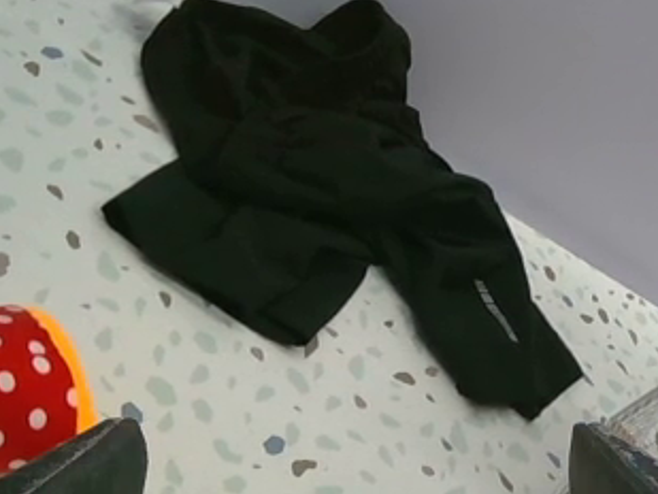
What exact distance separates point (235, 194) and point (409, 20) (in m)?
0.257

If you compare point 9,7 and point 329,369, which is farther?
point 9,7

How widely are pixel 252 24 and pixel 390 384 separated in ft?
1.027

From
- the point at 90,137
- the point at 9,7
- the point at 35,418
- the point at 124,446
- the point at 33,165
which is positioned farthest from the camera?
the point at 9,7

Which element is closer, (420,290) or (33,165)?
(33,165)

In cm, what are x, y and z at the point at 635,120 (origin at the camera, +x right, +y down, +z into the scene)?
(28.6, -11.8, 76.0)

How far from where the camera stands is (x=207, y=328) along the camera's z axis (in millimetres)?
531

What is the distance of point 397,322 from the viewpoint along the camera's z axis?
2.073 feet

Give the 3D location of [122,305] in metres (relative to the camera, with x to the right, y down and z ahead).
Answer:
(-0.123, 0.036, 0.509)

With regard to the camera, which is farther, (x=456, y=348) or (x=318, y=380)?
(x=456, y=348)

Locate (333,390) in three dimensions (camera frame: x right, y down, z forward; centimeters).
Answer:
(0.3, 9.7, 55.4)

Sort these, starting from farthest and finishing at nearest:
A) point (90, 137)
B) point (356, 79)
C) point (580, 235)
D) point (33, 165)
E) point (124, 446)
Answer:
point (580, 235), point (356, 79), point (90, 137), point (33, 165), point (124, 446)

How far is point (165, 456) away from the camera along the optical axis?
458 mm

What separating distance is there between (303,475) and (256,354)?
86mm

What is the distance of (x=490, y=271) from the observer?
682 mm

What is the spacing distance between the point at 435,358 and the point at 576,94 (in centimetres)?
29.6

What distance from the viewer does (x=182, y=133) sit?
0.624 meters

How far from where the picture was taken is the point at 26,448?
1.206 feet

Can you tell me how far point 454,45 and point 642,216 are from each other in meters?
0.266

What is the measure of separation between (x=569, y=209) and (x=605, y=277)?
87 mm

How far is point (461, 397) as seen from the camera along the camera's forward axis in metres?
0.617

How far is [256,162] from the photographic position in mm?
594

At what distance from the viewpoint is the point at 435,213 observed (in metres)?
0.657
